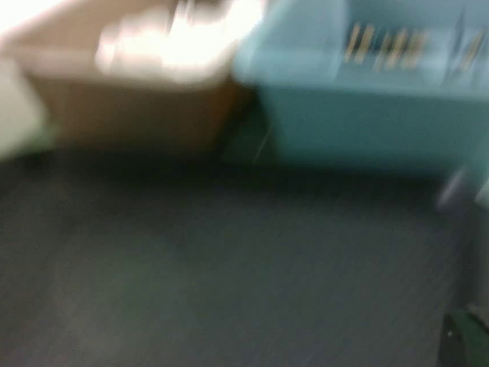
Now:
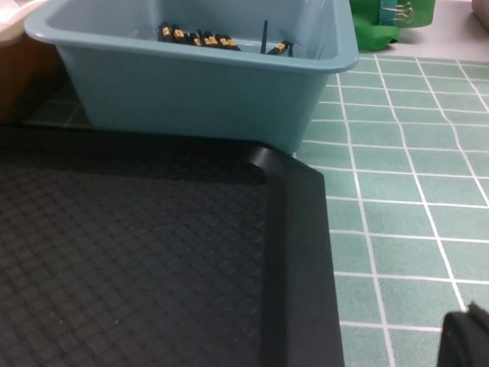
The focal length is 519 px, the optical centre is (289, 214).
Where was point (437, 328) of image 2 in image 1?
out of view
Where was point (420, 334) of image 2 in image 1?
out of view
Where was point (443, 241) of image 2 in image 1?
out of view
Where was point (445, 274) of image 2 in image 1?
out of view
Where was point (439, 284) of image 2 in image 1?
out of view
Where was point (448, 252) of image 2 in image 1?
out of view
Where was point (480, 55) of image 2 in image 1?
out of view
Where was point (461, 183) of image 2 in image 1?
out of view
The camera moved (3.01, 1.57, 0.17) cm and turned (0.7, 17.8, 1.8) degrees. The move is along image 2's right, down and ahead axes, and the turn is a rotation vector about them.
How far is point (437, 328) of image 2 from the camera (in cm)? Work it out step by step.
In image 1: out of view, so can't triangulate
Depth by eye ~ 28.3 cm
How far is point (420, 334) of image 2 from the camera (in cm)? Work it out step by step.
In image 1: out of view, so can't triangulate
Depth by eye ~ 28.1 cm
